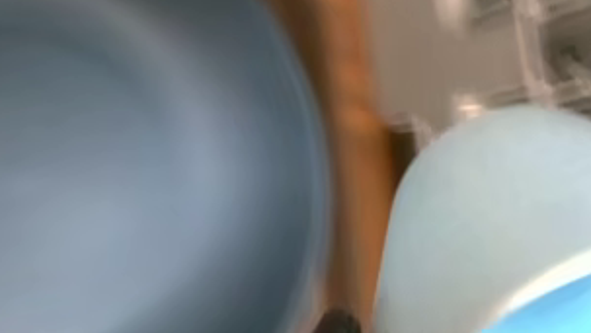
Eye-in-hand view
Query: Could you work out the distance between the spot at pixel 215,203 and the spot at pixel 10,86, in centimeters?
Result: 8.9 centimetres.
Query: Need the closer of the spot at pixel 410,119 and the spot at pixel 196,55 to the camera.
Result: The spot at pixel 196,55.
Query: How far does the camera sit from the spot at pixel 10,86, in centimeters?
Result: 24.2 centimetres.
Query: What distance is the spot at pixel 285,295 from the camera at, in centimeters?
Result: 24.9 centimetres.
Query: If I'm looking through this camera, how far away is the spot at pixel 47,296, in centimeters?
Result: 24.4 centimetres.
Query: Can you tell if the spot at pixel 217,296 is more than 20 centimetres away from the camera? Yes or no?
Result: Yes.
Query: Can you measure the spot at pixel 196,55 to the spot at pixel 285,295, in centimeters?
Result: 10.5 centimetres.
Query: Give me the depth of the spot at pixel 215,203. I need it in centimeters.
Result: 27.2 centimetres.
